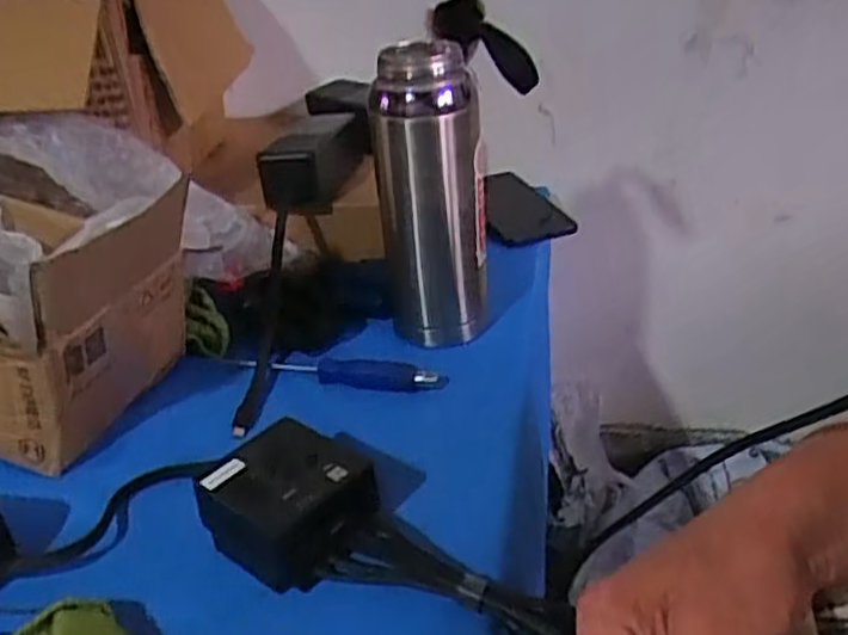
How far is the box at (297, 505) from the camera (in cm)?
46.9
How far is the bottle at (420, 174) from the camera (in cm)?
62.5
